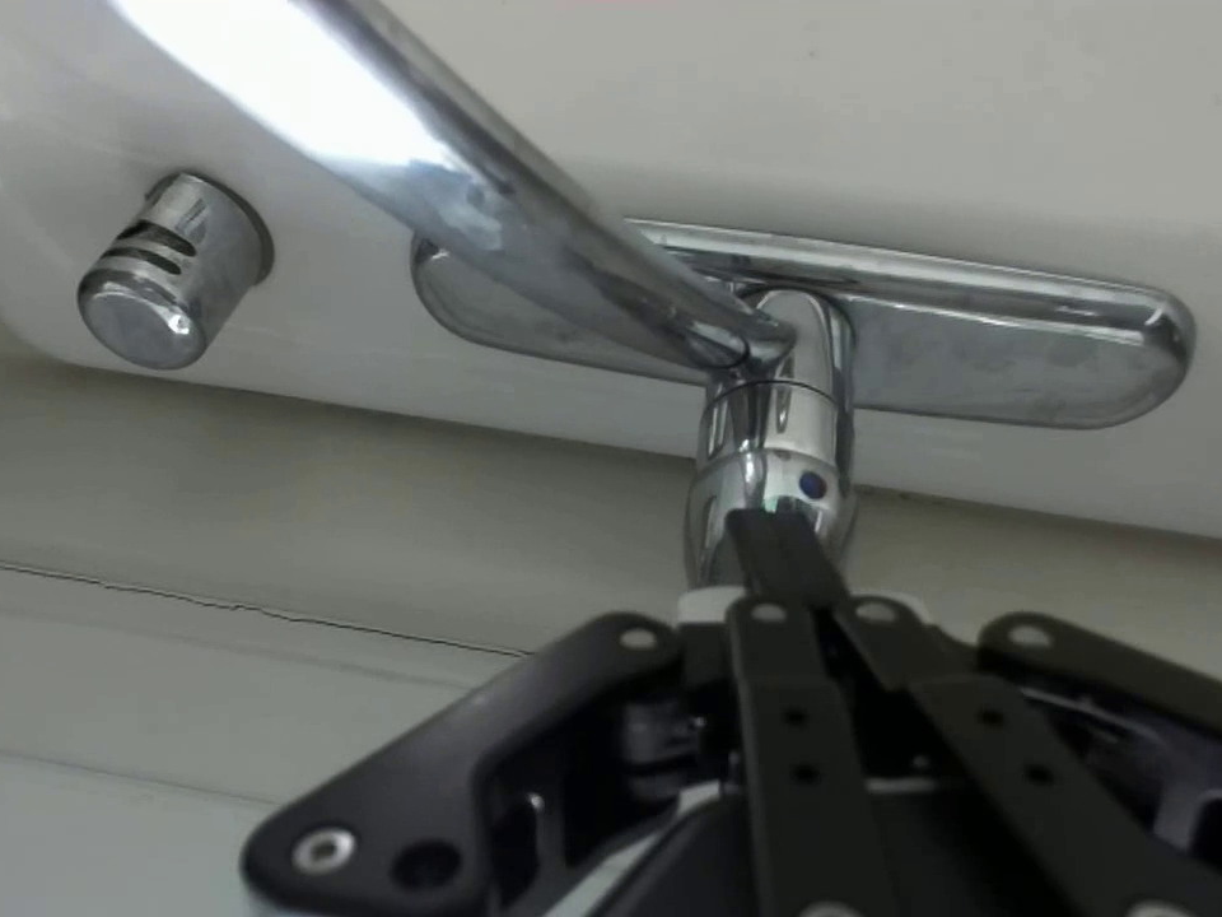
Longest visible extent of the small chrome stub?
It measures roughly 6.8 cm.
